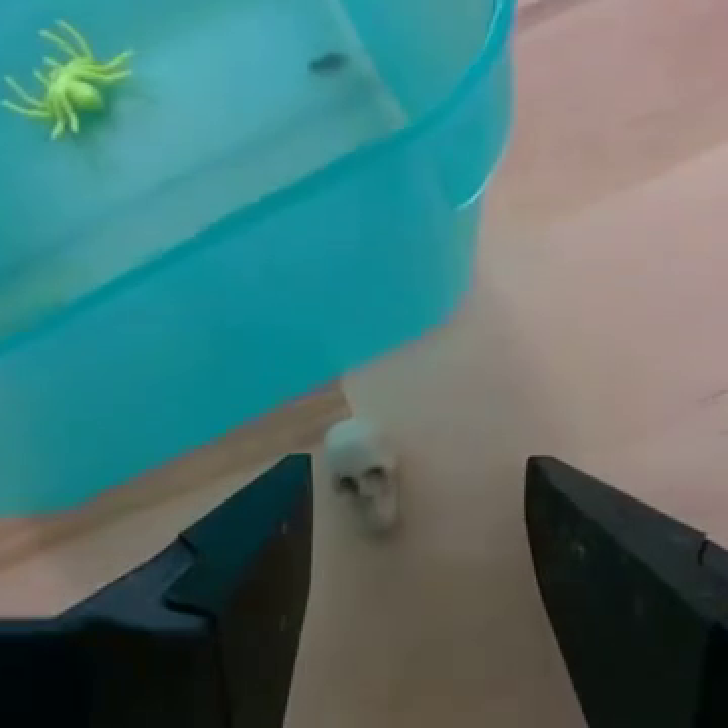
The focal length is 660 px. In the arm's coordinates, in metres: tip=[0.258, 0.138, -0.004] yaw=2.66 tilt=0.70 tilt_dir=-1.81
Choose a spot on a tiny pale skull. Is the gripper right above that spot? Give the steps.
Tiny pale skull: at (360, 476)
Spot straight below the gripper: (428, 491)
Error right in the picture: about -0.013 m
Error up in the picture: about 0.003 m
Picture right, in the arm's axes = (cos(yaw), sin(yaw)) = (cos(2.66), sin(2.66)) = (-0.886, 0.463)
Picture up, in the arm's axes = (-sin(yaw), cos(yaw)) = (-0.463, -0.886)
Move = error right * picture right + error up * picture up = -0.013 * (-0.886, 0.463) + 0.003 * (-0.463, -0.886) = (0.010, -0.009) m
Target = tip + move = (0.258, 0.138) + (0.010, -0.009) = (0.268, 0.129) m
Length of the move = sqrt(0.010^2 + (-0.009)^2) = 0.013 m
Lined up (within 0.02 m)? 0.013 < 0.02, so yes
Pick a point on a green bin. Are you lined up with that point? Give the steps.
Green bin: at (176, 344)
Spot straight below the gripper: (428, 491)
Error right in the picture: about -0.026 m
Error up in the picture: about 0.013 m
Picture right, in the arm's axes = (cos(yaw), sin(yaw)) = (cos(2.66), sin(2.66)) = (-0.886, 0.463)
Picture up, in the arm's axes = (-sin(yaw), cos(yaw)) = (-0.463, -0.886)
Move = error right * picture right + error up * picture up = -0.026 * (-0.886, 0.463) + 0.013 * (-0.463, -0.886) = (0.017, -0.024) m
Target = tip + move = (0.258, 0.138) + (0.017, -0.024) = (0.275, 0.114) m
Length of the move = sqrt(0.017^2 + (-0.024)^2) = 0.029 m
Lined up (within 0.02 m)? 0.029 >= 0.02, so no
